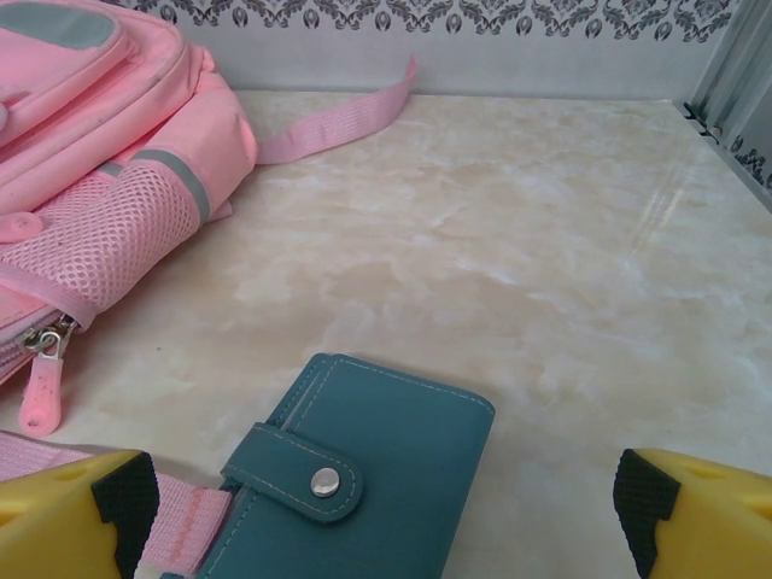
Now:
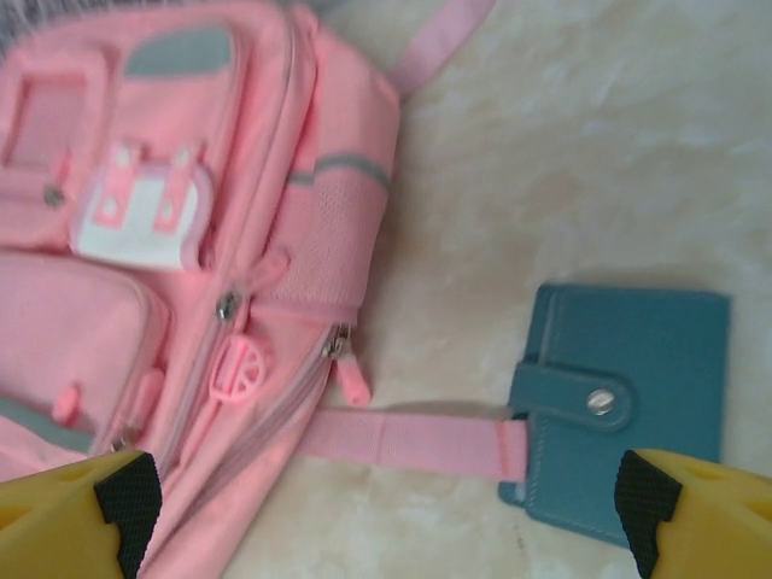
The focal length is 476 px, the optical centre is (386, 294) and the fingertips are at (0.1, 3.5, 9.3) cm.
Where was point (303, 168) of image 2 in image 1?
[122, 161]
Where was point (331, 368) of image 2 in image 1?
[23, 369]
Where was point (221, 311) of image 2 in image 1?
out of view
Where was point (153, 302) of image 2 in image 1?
out of view
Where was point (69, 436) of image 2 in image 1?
out of view
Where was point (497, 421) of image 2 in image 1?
[199, 487]
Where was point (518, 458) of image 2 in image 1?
[199, 542]
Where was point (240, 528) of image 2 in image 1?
out of view
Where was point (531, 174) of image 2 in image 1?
[354, 258]
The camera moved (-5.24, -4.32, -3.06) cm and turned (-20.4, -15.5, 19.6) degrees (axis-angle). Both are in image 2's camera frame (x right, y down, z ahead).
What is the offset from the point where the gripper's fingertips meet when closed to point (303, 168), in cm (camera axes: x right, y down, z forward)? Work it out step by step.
Same point in image 1: (122, 161)
Lens distortion: small
Corrected for the turn = (122, 161) rotated by (20.4, 15.5, -19.6) degrees = (190, 67)
Parallax in x = 190 - 303 = -113 px
Pixels from centre = 190 - 386 = -196 px
Depth = (focal length * move right - pixels from centre * move ahead) / parallax = (476 * (-5.24) - (-196) * (-3.06)) / (-113) = (-2494.24 - 599.76) / (-113) = -3094 / (-113) = 27.4 cm
Right of the camera = (x - centre x) * depth / focal length = (303 - 386) * 27.4 / 476 = -4.8 cm
Down from the camera = (y - centre y) * depth / focal length = (168 - 294) * 27.4 / 476 = -7.3 cm
From the fingertips = (right, down, depth) - fingertips = (-4.8, -7.3, 27.4) - (0.1, 3.5, 9.3) = (-4.9, -10.8, 18.1) cm
Would the fingertips close on that exact spot? no
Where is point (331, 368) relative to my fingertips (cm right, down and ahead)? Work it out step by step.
Same point in image 1: (23, 369)
Lens distortion: small
Corrected for the turn = (23, 369) rotated by (20.4, 15.5, -19.6) degrees = (211, 281)
Parallax in x = 211 - 331 = -120 px
Pixels from centre = 211 - 386 = -175 px
Depth = (focal length * move right - pixels from centre * move ahead) / parallax = (476 * (-5.24) - (-175) * (-3.06)) / (-120) = (-2494.24 - 535.5) / (-120) = -3029.74 / (-120) = 25.2 cm
Right of the camera = (x - centre x) * depth / focal length = (331 - 386) * 25.2 / 476 = -2.9 cm
Down from the camera = (y - centre y) * depth / focal length = (368 - 294) * 25.2 / 476 = 3.9 cm
From the fingertips = (right, down, depth) - fingertips = (-2.9, 3.9, 25.2) - (0.1, 3.5, 9.3) = (-3.0, 0.4, 15.9) cm
Would the fingertips close on that exact spot? no
